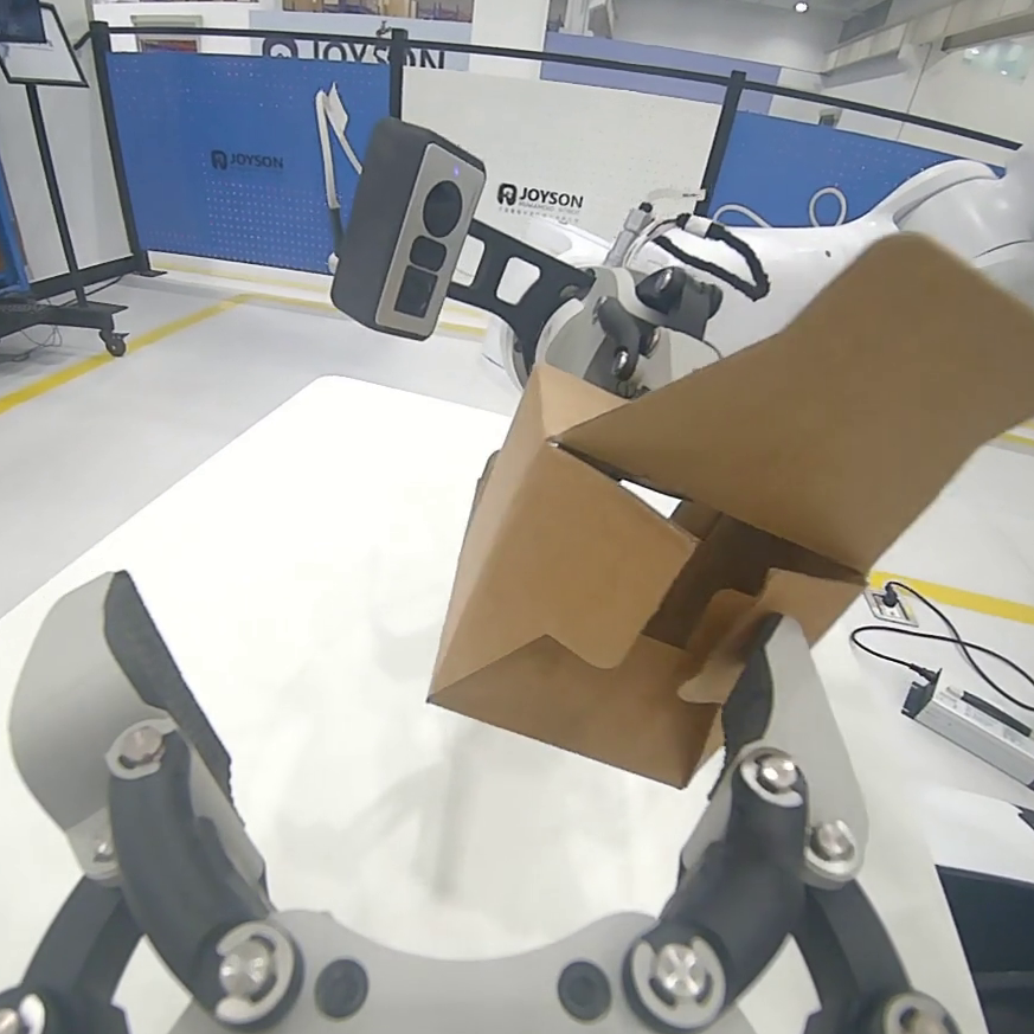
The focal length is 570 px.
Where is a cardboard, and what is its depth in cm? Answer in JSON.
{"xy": [601, 625], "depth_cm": 12.8}
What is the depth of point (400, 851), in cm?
28.4
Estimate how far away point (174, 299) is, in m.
2.91
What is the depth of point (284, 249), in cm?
297.0
